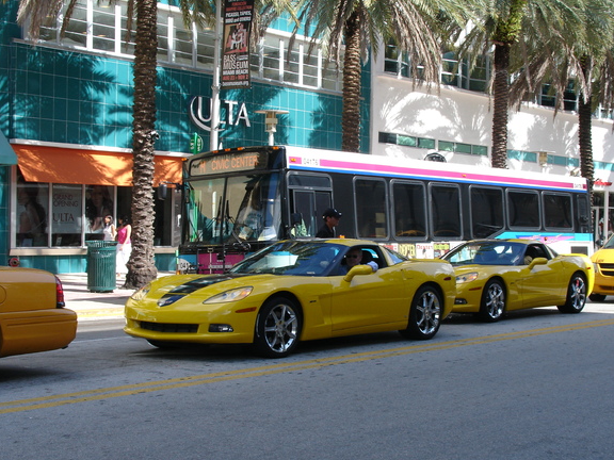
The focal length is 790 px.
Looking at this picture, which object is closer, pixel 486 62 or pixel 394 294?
pixel 394 294

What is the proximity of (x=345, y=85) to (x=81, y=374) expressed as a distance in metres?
16.5

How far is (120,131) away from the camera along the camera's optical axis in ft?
81.1

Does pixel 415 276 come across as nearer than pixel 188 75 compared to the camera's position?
Yes

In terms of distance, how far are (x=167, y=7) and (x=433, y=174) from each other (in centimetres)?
1276

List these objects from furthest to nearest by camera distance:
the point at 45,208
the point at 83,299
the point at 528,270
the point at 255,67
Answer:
the point at 255,67, the point at 45,208, the point at 83,299, the point at 528,270

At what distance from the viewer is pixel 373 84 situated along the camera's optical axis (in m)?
32.1

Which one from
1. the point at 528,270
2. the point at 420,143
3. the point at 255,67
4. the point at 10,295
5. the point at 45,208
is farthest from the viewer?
the point at 420,143

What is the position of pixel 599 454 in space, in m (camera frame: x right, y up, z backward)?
(2.04, -1.56, -5.49)

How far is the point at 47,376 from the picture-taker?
7.94 m

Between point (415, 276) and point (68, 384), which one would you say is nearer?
point (68, 384)

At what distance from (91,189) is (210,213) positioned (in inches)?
430

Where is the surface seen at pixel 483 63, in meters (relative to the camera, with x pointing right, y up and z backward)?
(8.36, 7.91, -37.39)

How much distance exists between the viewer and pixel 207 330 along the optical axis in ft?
28.0

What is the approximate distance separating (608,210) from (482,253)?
111ft

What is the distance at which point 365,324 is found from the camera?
10040mm

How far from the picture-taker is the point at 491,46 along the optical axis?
34.5 m

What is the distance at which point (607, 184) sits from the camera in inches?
1591

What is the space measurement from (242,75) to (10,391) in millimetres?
14276

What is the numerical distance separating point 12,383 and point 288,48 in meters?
22.1

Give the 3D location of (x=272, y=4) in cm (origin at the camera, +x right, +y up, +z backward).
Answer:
(-105, 683, -2395)

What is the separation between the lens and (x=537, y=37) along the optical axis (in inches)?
1149

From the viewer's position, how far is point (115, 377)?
7.87 m
